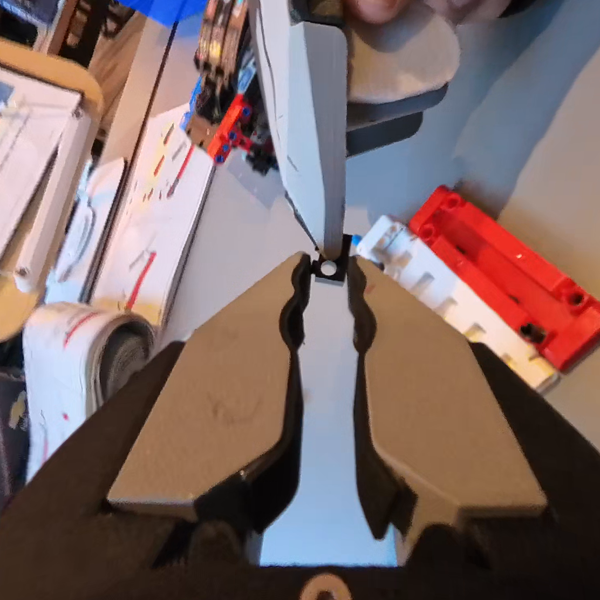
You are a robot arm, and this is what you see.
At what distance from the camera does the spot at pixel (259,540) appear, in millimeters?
207 millimeters

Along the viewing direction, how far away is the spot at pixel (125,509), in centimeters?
6.6 centimeters

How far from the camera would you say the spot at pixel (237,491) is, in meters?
0.067 meters

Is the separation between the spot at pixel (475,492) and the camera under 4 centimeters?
no

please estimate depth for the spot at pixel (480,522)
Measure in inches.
2.4 inches

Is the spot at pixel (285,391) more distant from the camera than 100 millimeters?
no

